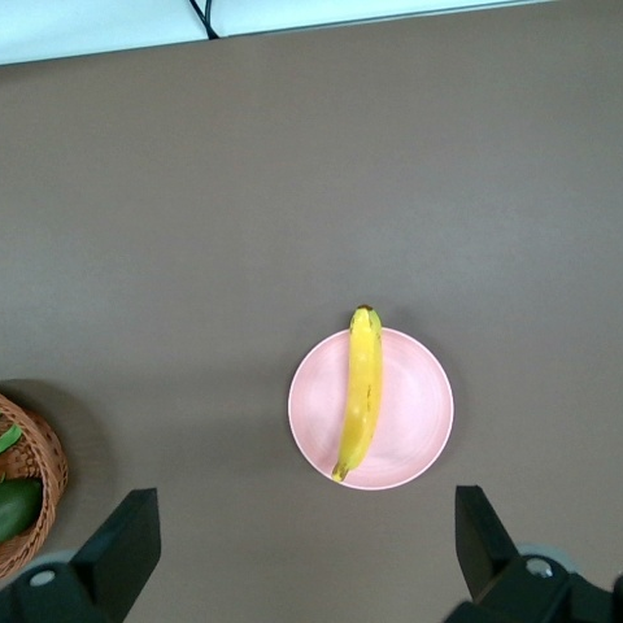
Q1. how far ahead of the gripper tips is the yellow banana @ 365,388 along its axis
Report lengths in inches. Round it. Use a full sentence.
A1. Counting only the direction the gripper points, the yellow banana @ 365,388 is ahead of the jaw tips by 15 in.

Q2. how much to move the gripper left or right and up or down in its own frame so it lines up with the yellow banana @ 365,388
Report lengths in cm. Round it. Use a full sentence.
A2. The alignment correction needed for the yellow banana @ 365,388 in the gripper frame is 4 cm right and 7 cm down.

